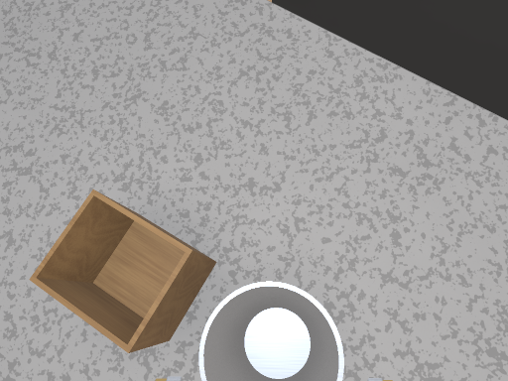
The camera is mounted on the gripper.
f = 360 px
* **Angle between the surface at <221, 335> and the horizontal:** 80 degrees
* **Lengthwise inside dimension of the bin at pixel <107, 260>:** 6.1 centimeters
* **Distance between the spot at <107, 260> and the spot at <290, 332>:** 12.8 centimeters
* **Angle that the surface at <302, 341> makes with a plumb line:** 90 degrees
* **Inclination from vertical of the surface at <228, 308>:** 11 degrees
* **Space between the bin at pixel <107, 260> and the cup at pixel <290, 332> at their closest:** 2.5 centimeters
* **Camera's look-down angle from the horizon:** 72 degrees
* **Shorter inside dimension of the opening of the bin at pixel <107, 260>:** 5.0 centimeters
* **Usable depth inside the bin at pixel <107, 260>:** 5.4 centimeters
